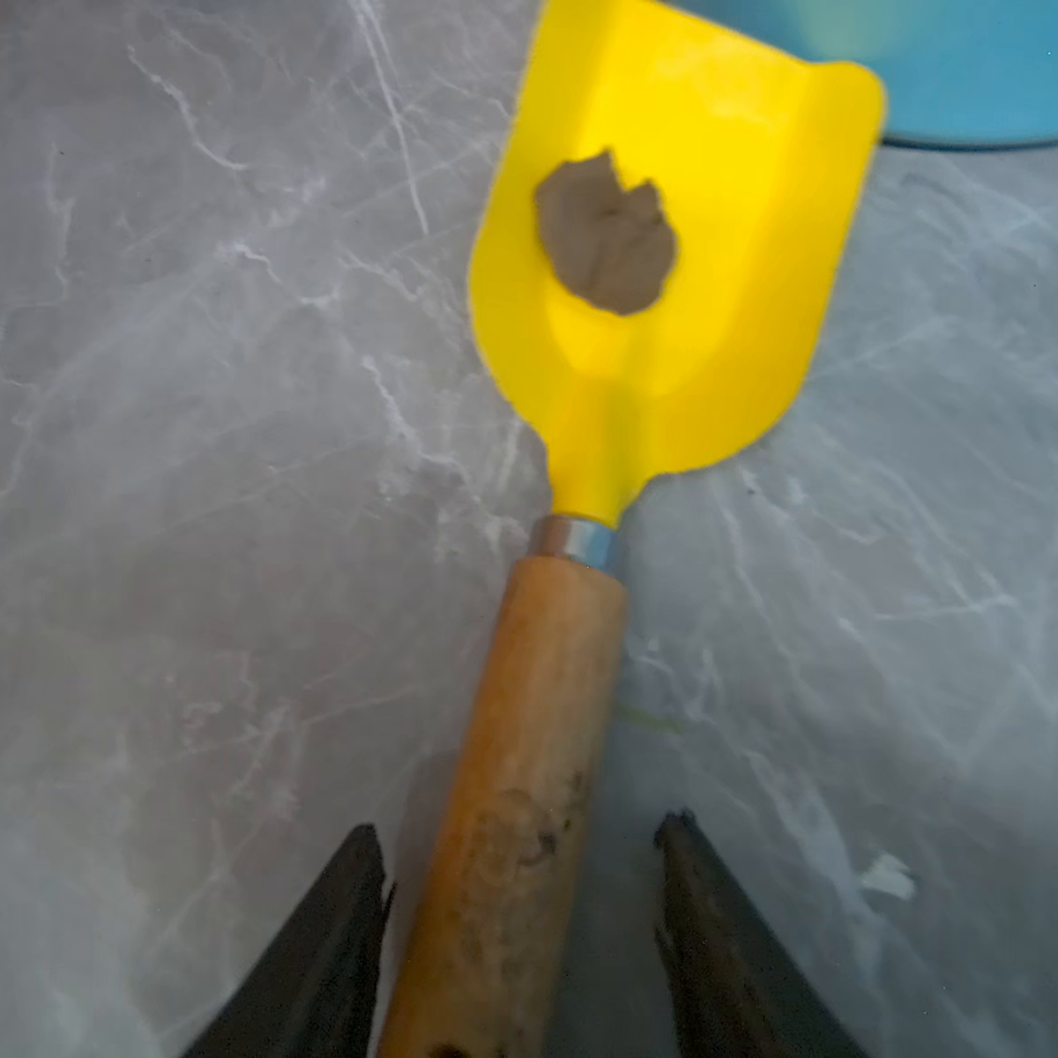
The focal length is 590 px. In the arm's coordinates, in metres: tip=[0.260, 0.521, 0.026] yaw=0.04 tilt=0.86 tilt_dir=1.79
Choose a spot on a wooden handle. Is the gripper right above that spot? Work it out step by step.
Wooden handle: pixel (540, 715)
Where the gripper would land: (529, 855)
Offset right in the image ≈ 0.004 m
Offset up in the image ≈ 0.019 m
Image right, in the arm's axes = (cos(yaw), sin(yaw)) = (cos(0.04), sin(0.04)) = (0.999, 0.040)
Image up, in the arm's axes = (-sin(yaw), cos(yaw)) = (-0.040, 0.999)
Move = offset right · image right + offset up · image up = 0.004 · (0.999, 0.040) + 0.019 · (-0.040, 0.999) = (0.003, 0.019) m
Goal = tip + move = (0.260, 0.521) + (0.003, 0.019) = (0.263, 0.540) m
Length of the move = √(0.003² + 0.019²) = 0.019 m
Lined up (within 0.02 m)? 0.019 < 0.02, so yes
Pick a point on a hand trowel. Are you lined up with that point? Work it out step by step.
Hand trowel: pixel (668, 302)
Where the gripper would land: (529, 855)
Offset right in the image ≈ 0.029 m
Offset up in the image ≈ 0.094 m
Image right, in the arm's axes = (cos(yaw), sin(yaw)) = (cos(0.04), sin(0.04)) = (0.999, 0.040)
Image up, in the arm's axes = (-sin(yaw), cos(yaw)) = (-0.040, 0.999)
Move = offset right · image right + offset up · image up = 0.029 · (0.999, 0.040) + 0.094 · (-0.040, 0.999) = (0.025, 0.095) m
Goal = tip + move = (0.260, 0.521) + (0.025, 0.095) = (0.285, 0.616) m
Length of the move = √(0.025² + 0.095²) = 0.098 m
Lined up (within 0.02 m)? 0.098 ≥ 0.02, so no
